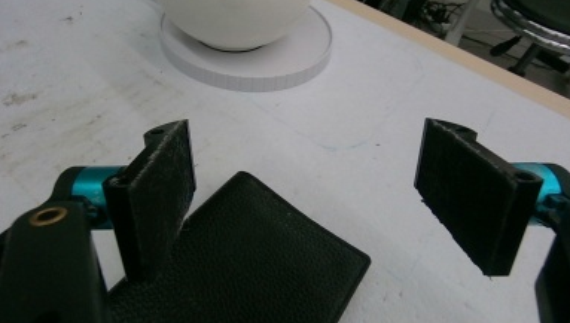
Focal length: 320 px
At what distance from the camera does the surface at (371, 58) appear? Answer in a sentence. In this image, the depth of the surface at (371, 58) is roughly 0.328 metres.
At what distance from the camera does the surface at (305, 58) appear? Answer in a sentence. In this image, the depth of the surface at (305, 58) is roughly 0.292 metres.
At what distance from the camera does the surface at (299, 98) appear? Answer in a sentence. In this image, the depth of the surface at (299, 98) is roughly 0.275 metres.
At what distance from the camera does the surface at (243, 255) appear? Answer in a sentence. In this image, the depth of the surface at (243, 255) is roughly 0.167 metres.
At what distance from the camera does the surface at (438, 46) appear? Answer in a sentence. In this image, the depth of the surface at (438, 46) is roughly 0.386 metres.
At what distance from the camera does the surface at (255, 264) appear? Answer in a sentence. In this image, the depth of the surface at (255, 264) is roughly 0.165 metres.
